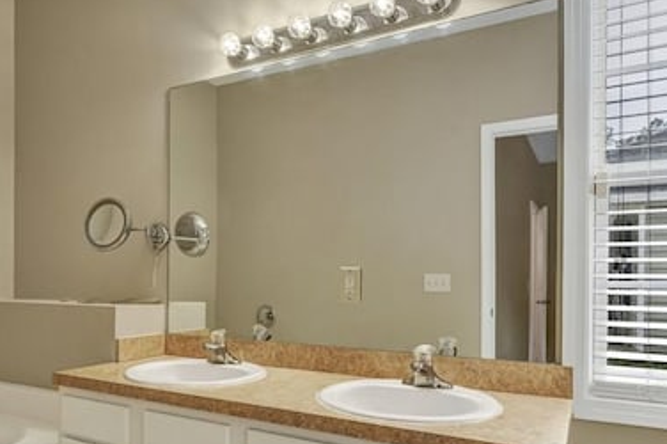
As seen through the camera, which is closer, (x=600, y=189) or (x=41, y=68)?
(x=600, y=189)

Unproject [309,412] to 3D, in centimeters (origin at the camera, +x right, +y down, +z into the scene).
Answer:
(-6, 49, 138)

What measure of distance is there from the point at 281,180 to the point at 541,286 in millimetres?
995

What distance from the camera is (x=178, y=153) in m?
2.44

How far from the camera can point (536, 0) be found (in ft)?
5.89

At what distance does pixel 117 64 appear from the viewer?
2.66 metres

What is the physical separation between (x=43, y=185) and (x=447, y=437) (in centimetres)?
249

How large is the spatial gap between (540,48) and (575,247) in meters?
0.60

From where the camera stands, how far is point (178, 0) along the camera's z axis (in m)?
2.52

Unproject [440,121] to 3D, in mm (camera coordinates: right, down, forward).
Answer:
(340, -317, 1892)

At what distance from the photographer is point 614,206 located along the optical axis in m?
1.68

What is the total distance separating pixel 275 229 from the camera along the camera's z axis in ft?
7.04

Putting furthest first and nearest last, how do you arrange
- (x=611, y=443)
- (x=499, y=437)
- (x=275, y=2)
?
(x=275, y=2), (x=611, y=443), (x=499, y=437)

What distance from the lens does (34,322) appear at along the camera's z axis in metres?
2.39

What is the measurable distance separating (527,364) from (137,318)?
59.3 inches

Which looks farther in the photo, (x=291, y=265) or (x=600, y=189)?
(x=291, y=265)

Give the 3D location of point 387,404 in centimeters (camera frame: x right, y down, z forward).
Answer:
(16, 57, 169)

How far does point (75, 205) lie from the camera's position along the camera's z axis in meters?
2.71

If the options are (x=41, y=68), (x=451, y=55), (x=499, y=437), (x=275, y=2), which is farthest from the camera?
(x=41, y=68)

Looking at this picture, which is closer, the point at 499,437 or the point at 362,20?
the point at 499,437

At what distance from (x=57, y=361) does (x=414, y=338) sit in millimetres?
1565

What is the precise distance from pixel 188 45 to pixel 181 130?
1.22 feet

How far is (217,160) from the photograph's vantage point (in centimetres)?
231
